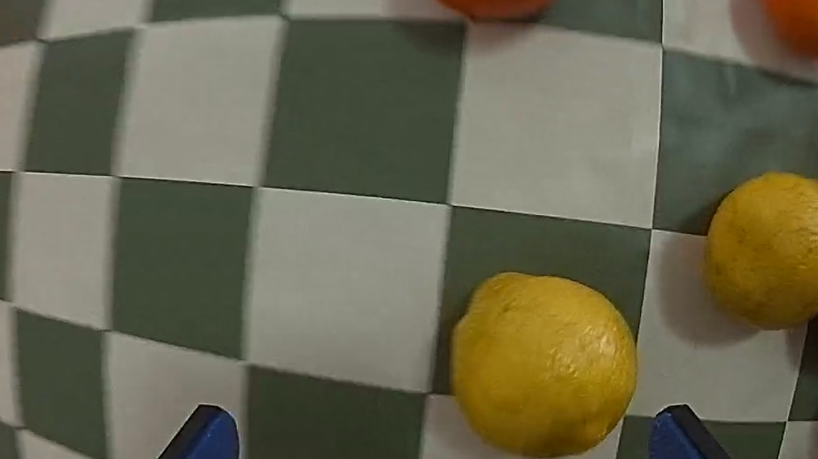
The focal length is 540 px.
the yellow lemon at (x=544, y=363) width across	6 cm
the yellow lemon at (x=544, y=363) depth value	15 cm
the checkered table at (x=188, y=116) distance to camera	21 cm
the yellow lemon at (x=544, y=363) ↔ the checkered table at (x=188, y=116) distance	17 cm
